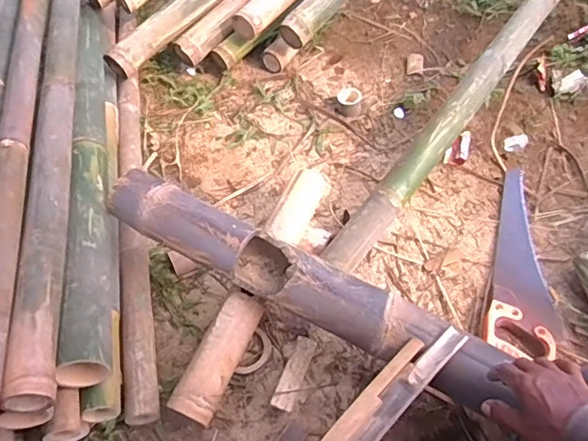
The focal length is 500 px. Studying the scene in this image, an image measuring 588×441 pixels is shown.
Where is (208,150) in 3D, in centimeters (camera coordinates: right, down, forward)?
(-20.8, -16.9, 121.5)

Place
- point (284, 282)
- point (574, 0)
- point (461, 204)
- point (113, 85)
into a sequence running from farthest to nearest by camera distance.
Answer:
point (574, 0), point (113, 85), point (461, 204), point (284, 282)

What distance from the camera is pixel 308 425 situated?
79.6 centimetres

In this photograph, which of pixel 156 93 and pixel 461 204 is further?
pixel 156 93

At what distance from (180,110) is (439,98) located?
659 mm

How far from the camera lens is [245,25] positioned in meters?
1.252

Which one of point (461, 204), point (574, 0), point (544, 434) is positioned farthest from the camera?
point (574, 0)

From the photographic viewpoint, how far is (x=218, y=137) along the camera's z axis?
1.239m

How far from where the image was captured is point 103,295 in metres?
0.732

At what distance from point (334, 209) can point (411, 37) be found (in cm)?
66.1

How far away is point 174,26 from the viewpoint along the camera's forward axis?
1.278 meters

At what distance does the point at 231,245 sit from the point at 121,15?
99.4cm

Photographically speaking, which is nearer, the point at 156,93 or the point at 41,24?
the point at 41,24

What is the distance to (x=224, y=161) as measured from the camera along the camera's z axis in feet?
3.905

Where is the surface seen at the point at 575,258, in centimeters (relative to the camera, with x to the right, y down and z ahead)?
(52.0, 7.1, 92.3)

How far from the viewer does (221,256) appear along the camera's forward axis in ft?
2.612

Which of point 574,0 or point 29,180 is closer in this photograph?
point 29,180

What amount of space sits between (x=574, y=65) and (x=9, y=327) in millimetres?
1366

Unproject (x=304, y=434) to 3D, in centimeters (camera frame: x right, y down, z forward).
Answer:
(1.6, 33.8, 78.8)

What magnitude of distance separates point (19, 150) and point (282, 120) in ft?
2.053

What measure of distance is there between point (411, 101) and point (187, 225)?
0.707m

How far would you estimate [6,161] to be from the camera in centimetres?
78.6

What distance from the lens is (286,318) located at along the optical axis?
0.888m
